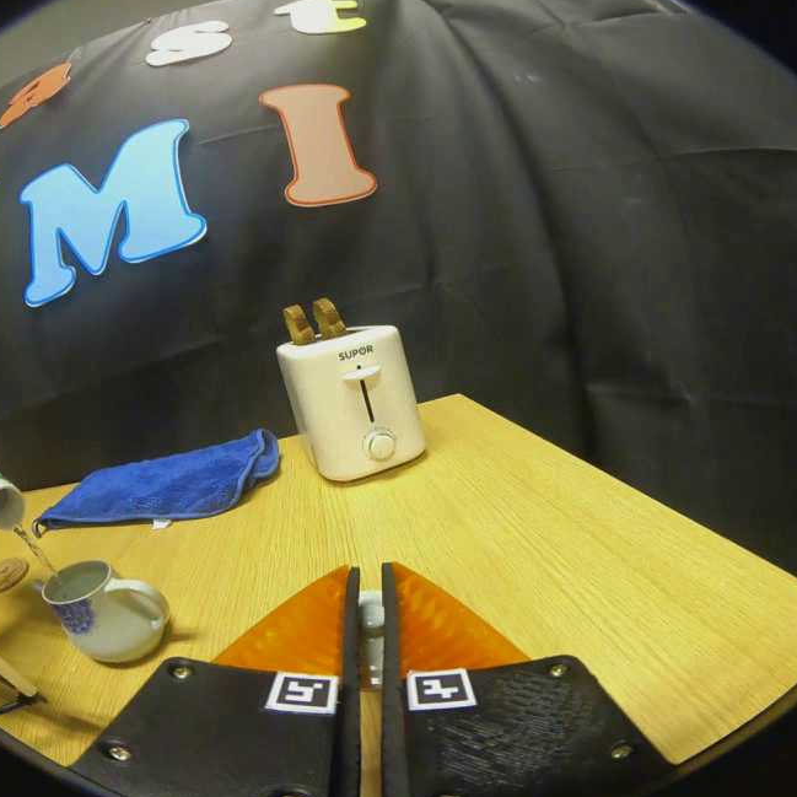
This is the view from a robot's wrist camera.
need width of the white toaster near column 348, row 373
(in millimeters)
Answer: Around 130 mm.
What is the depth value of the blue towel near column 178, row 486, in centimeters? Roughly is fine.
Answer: Around 43 cm.
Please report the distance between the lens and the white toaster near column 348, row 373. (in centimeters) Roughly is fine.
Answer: Around 39 cm.
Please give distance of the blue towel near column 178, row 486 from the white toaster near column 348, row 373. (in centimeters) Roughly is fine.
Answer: Around 26 cm.
